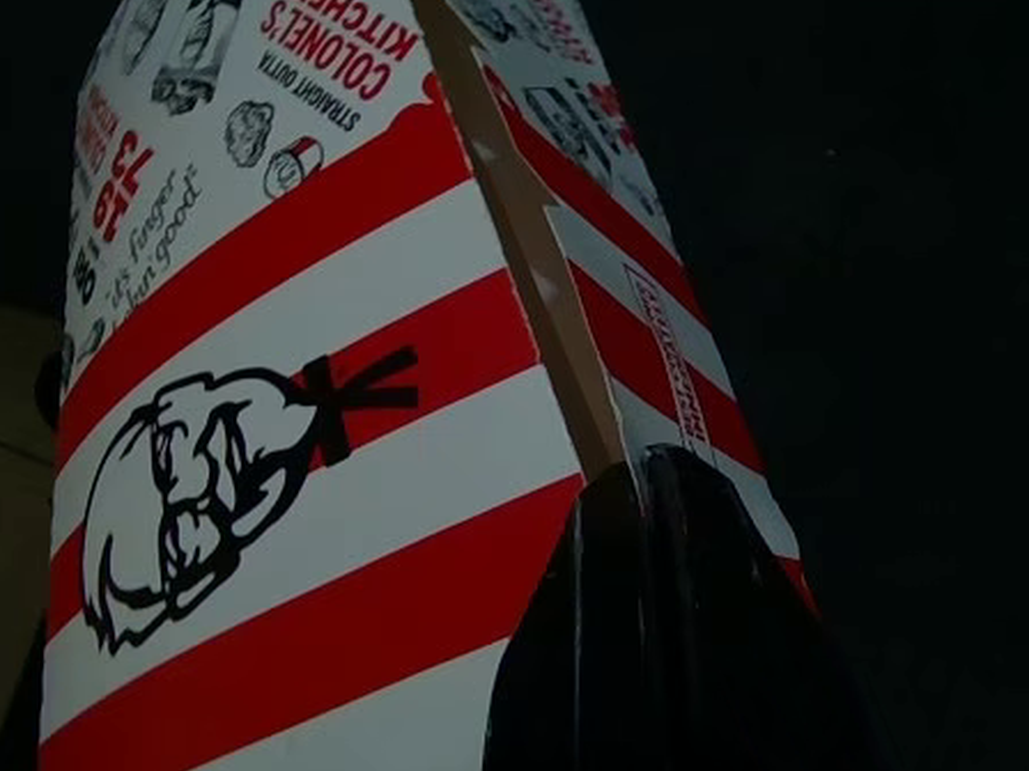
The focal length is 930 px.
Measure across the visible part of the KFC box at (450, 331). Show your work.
Real size ≈ 12.4 cm
Edge pixels: (67, 308), (714, 347)
Size in the image = √((714 − 67)² + (347 − 308)²) = 648 px
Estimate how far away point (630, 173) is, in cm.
18.9
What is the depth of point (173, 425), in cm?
14.5
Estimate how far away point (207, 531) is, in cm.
13.4
